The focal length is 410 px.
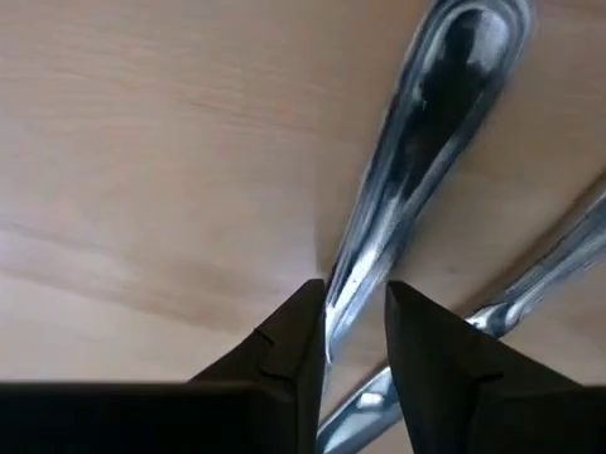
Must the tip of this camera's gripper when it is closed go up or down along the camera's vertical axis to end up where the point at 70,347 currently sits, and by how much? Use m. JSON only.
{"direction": "down", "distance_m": 0.027}

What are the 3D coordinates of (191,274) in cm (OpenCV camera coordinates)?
(-3.4, 1.4, 12.6)

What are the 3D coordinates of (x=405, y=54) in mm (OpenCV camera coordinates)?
(20, -34, 79)

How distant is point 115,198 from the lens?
11.4cm

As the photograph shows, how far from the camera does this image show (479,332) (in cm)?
7.1

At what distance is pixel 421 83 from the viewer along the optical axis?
80 mm

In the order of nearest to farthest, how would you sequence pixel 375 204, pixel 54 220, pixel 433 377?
pixel 433 377, pixel 375 204, pixel 54 220

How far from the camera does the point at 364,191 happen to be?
0.319 ft

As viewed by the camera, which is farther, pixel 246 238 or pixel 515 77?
pixel 246 238

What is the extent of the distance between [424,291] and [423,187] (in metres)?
0.034

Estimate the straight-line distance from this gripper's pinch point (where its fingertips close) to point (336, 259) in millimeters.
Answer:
12

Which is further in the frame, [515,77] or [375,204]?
[375,204]

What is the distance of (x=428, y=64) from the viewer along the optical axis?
0.078 m

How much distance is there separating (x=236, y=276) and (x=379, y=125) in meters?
0.062

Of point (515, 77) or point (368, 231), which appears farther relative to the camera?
point (368, 231)

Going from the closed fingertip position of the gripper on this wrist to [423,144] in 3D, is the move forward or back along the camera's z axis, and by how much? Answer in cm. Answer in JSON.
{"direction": "back", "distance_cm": 2.1}

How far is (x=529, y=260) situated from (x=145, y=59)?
0.102 metres

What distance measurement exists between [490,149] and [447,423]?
0.180 feet

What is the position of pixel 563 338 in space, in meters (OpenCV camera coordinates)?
(0.076, 0.033, 0.116)

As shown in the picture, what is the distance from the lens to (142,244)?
12.3 centimetres

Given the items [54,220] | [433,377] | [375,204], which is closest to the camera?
[433,377]

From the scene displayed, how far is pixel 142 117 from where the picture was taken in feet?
0.325

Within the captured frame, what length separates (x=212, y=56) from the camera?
0.289ft

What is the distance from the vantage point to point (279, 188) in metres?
0.103

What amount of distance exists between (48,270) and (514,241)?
141 millimetres

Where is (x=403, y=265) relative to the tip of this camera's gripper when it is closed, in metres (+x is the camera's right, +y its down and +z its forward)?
(0.011, -0.009, 0.000)

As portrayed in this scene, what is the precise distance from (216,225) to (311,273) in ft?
0.097
